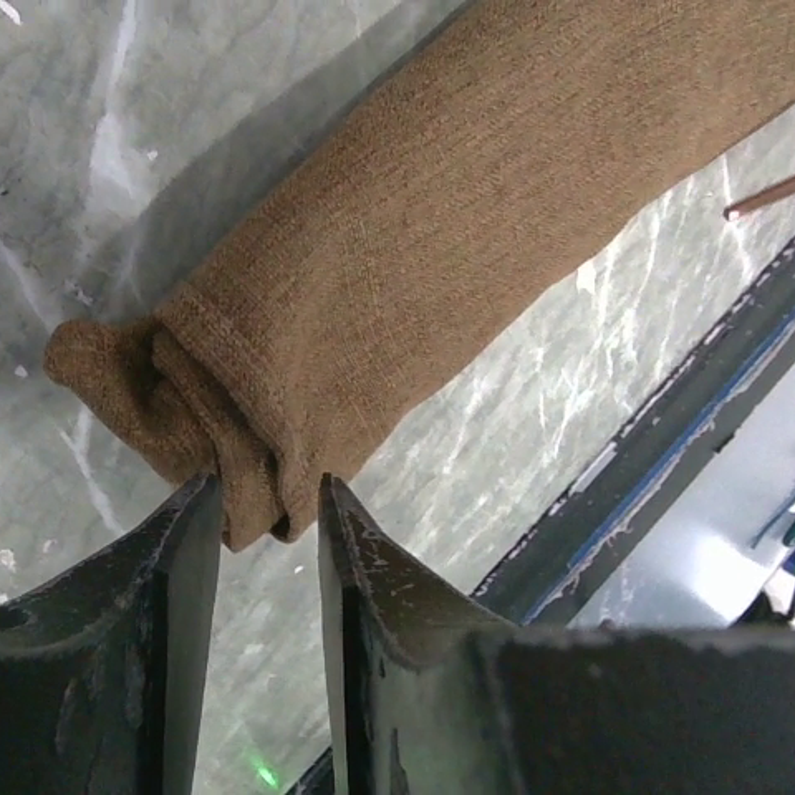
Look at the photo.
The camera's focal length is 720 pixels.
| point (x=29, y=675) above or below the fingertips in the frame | below |
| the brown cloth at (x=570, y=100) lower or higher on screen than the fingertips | higher |
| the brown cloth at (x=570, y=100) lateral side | right |
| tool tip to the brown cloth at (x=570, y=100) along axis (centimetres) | 8.4 |
